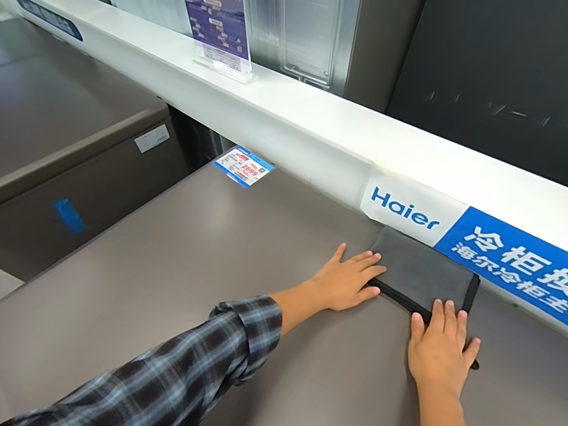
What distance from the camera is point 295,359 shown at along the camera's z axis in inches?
16.85

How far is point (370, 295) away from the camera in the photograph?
47.4 cm

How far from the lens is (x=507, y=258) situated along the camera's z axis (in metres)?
0.428

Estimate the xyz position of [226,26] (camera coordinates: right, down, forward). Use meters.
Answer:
(-0.135, -0.443, 0.621)

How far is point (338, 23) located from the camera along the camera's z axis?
56.6 centimetres

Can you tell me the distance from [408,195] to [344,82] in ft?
1.119

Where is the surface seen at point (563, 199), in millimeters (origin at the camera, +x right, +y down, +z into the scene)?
(485, -23, 454)

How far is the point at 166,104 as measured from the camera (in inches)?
37.63

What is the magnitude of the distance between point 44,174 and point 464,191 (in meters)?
1.009

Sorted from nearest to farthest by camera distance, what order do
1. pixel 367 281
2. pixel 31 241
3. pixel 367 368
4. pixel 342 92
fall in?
pixel 367 368, pixel 367 281, pixel 342 92, pixel 31 241

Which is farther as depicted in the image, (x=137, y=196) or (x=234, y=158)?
(x=137, y=196)

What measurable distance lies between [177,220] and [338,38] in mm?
608

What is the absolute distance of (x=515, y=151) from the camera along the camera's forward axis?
758mm

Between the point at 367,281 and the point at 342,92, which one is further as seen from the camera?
the point at 342,92

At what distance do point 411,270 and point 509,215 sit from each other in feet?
0.594

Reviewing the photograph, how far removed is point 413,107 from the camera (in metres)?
0.870

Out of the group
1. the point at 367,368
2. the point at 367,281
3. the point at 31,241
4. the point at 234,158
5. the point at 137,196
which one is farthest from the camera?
the point at 137,196

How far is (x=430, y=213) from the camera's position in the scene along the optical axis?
47.8 centimetres

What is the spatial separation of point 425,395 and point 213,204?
0.668 metres

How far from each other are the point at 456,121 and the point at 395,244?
0.548 m

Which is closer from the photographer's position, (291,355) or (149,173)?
(291,355)

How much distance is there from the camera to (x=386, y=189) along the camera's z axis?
50.7cm

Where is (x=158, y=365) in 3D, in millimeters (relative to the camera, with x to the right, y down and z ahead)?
(-120, 147, 251)
